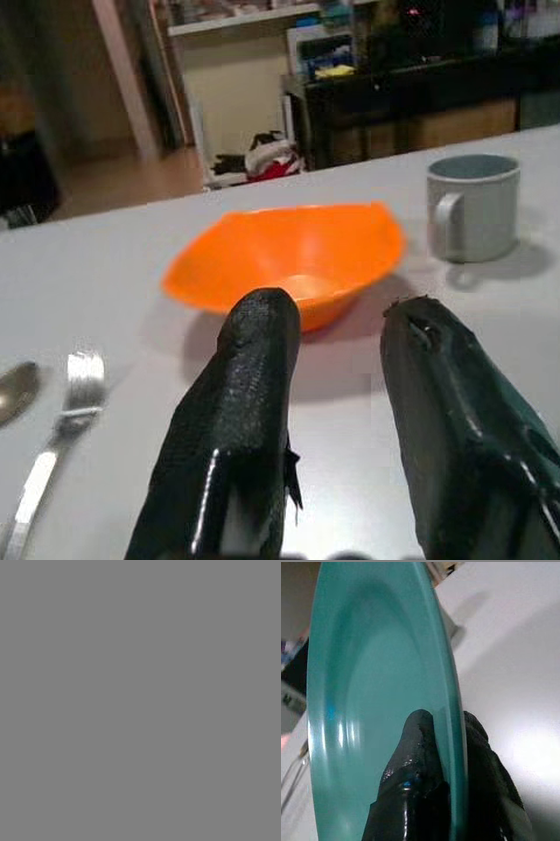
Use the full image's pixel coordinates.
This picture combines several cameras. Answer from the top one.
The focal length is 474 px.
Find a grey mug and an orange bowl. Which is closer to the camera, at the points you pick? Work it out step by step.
Grey mug: at (471, 207), depth ≈ 38.1 cm
Orange bowl: at (287, 254), depth ≈ 42.1 cm
Depths: 38.1 < 42.1
Closer to the camera: grey mug
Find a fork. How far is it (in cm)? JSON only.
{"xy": [60, 434], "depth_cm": 29.5}
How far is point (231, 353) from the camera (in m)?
0.07
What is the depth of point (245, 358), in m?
0.07
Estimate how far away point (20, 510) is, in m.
0.25
